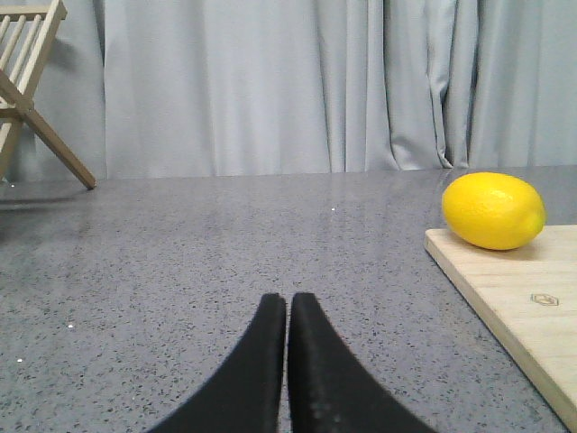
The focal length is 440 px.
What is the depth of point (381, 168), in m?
0.76
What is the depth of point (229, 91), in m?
0.72
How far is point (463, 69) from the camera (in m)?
0.70
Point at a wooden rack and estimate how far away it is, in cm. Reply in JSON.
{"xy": [32, 86], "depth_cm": 54.1}
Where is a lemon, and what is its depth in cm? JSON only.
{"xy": [493, 210], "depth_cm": 35.4}
